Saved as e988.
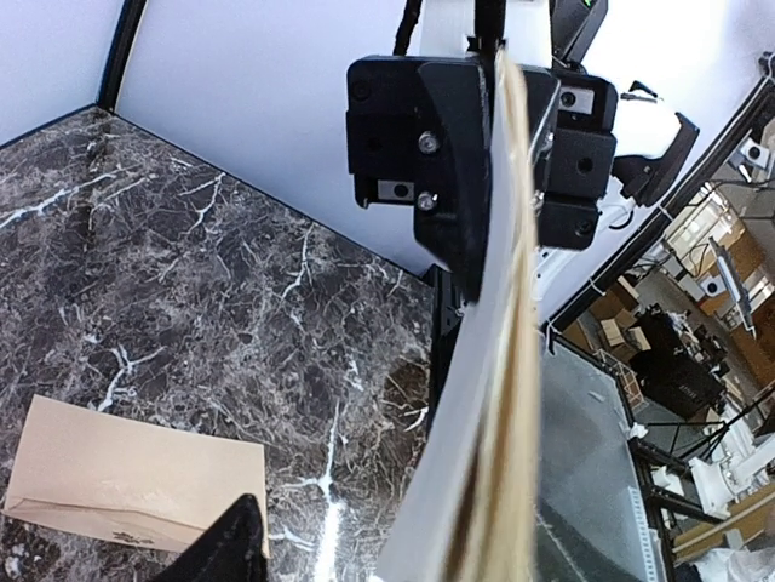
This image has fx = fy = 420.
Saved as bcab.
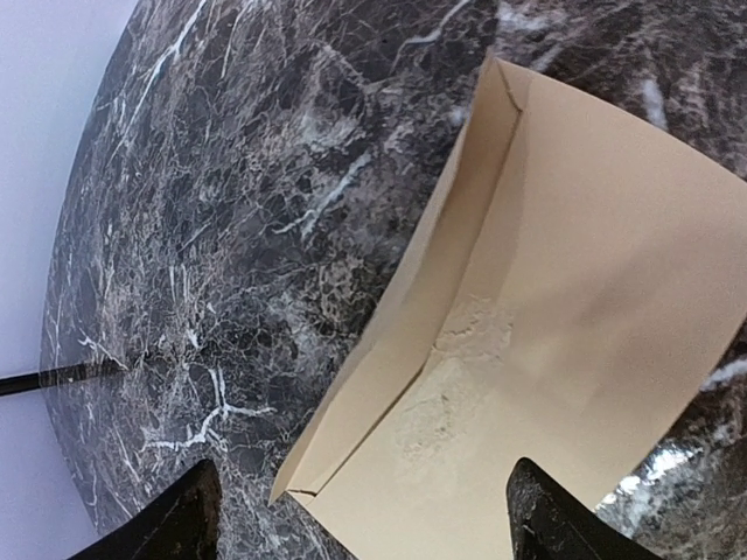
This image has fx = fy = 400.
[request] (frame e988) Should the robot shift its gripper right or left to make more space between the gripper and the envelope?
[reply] right
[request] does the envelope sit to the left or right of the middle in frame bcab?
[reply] right
